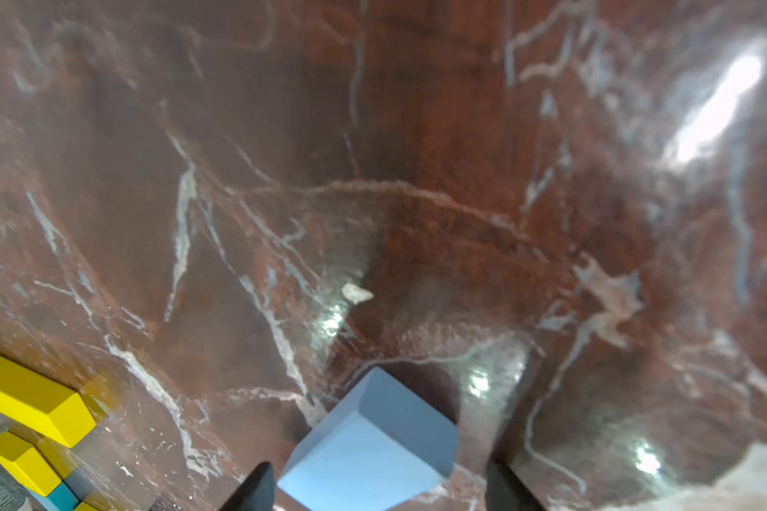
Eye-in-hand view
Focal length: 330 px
Right now, the light blue block at pixel x=377, y=452 is 1.8 cm from the gripper tips.
To line the gripper up with the yellow block at pixel x=34, y=400, it needs to move 17.3 cm left.
Ignoring sideways offset, the yellow block at pixel x=34, y=400 is ahead of the fingertips along the approach axis by 5.8 cm.
